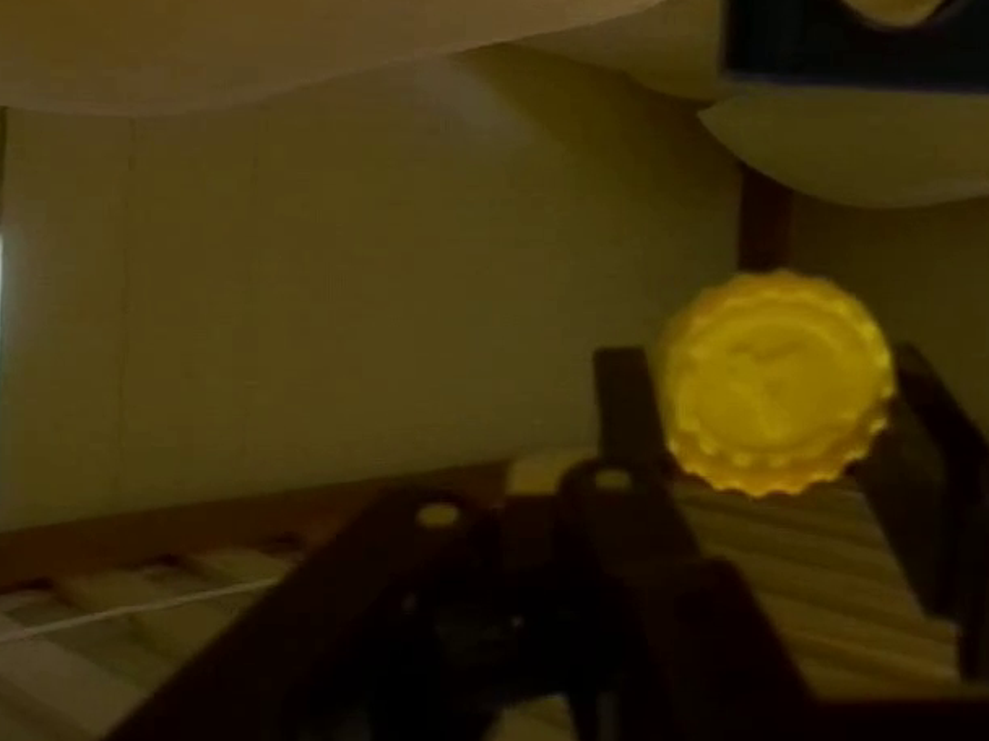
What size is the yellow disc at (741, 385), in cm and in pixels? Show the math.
Actual span: about 3.0 cm
Edge pixels: (660, 392), (891, 374)
Apparent span = sqrt((891 - 660)^2 + (392 - 374)^2) = 232 px
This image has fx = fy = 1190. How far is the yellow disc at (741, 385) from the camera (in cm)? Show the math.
Distance from the camera = focal length * actual span / apparent span = 1190 * 3.0 / 232 = 15.4 cm
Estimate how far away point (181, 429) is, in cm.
135.8
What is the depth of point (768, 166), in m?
1.862
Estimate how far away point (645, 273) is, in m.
1.933
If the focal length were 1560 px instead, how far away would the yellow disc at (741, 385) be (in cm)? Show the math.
Distance from the camera = focal length * actual span / apparent span = 1560 * 3.0 / 232 = 20.2 cm
